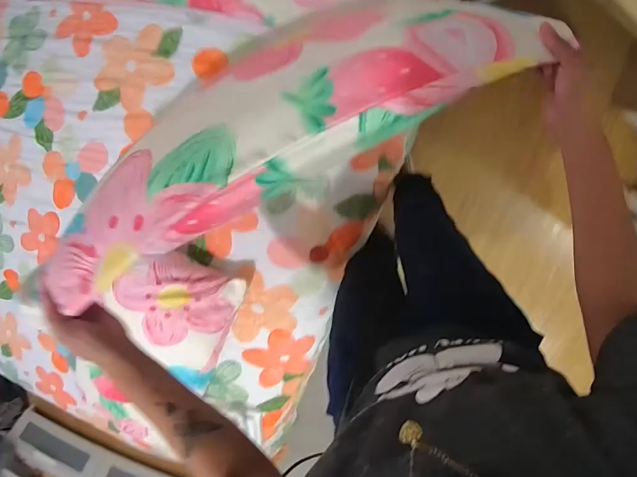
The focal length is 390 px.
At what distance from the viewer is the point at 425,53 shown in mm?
322

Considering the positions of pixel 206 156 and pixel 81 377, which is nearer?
pixel 206 156

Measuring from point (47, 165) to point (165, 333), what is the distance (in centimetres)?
53.6

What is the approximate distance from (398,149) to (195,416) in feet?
2.005

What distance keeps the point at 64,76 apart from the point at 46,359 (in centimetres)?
85.6

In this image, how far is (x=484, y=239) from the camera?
1290mm

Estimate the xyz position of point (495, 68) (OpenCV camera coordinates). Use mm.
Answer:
(154, -159, 305)

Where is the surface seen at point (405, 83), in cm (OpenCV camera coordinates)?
(7.4, -14.0, 32.3)

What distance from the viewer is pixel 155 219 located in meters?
0.346

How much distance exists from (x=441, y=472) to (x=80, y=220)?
0.427 m

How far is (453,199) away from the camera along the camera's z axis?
1.267 m

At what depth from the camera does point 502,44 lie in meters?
0.304

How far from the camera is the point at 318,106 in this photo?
340 millimetres

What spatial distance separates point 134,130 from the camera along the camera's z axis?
765mm

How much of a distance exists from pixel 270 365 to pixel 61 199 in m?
0.679

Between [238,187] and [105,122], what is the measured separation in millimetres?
642

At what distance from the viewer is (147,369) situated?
391 millimetres

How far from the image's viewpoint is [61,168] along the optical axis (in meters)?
0.803

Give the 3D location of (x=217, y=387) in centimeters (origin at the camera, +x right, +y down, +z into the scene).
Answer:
(-26.7, 37.7, 93.2)
